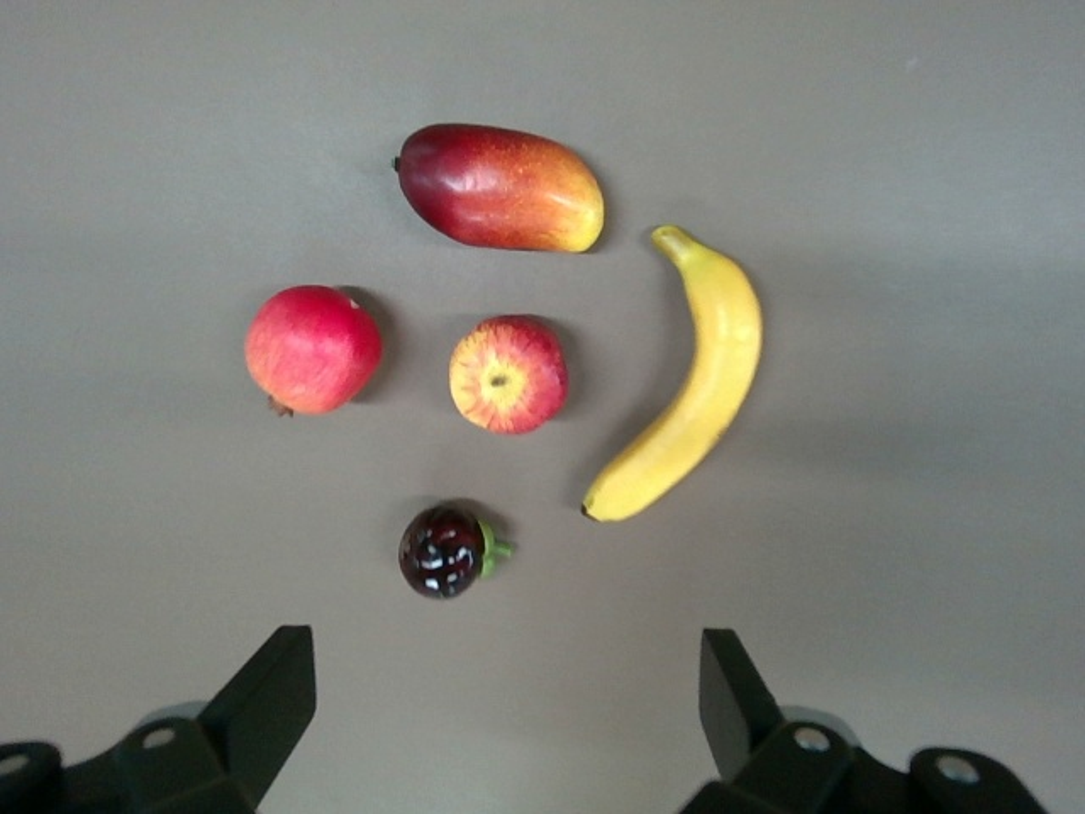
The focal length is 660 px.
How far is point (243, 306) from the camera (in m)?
0.45
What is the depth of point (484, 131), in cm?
36.0
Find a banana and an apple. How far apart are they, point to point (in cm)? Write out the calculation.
Banana: at (675, 441), depth ≈ 40.0 cm
Apple: at (506, 368), depth ≈ 37.4 cm
Difference across the image ≈ 11.0 cm
Depth difference = 40.0 − 37.4 = 2.6 cm
Total distance = √(difference across the image² + depth difference²) = √(11.0² + 2.6²) = 11.3 cm
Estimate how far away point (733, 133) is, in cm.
38.4
